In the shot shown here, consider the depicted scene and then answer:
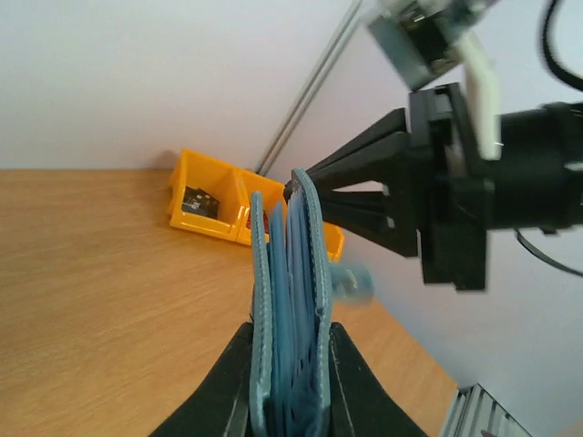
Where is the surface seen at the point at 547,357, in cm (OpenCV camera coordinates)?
(49.1, 26.9, 67.0)

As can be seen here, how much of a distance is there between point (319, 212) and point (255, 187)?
0.69 m

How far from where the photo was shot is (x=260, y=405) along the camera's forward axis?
0.187ft

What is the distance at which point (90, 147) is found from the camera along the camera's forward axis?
23.65 inches

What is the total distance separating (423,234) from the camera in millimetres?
173

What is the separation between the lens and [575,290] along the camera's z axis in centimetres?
63.1

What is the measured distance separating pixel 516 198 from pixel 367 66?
74.0 cm

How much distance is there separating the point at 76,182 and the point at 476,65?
619 millimetres

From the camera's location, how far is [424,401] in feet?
2.05

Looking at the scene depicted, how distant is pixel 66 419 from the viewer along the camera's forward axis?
33.8 centimetres

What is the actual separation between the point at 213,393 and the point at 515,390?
863 millimetres

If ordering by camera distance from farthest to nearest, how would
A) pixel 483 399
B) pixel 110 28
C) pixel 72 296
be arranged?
pixel 483 399, pixel 110 28, pixel 72 296

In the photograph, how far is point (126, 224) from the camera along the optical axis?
57.2cm

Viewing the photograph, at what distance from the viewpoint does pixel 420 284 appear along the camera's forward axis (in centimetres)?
78.9

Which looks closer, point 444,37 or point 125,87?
point 444,37

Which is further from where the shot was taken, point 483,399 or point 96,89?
point 483,399

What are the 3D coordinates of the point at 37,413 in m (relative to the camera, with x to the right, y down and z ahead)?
(-0.234, 0.185, 0.330)

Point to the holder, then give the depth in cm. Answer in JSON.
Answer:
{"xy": [290, 301], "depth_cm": 7.9}
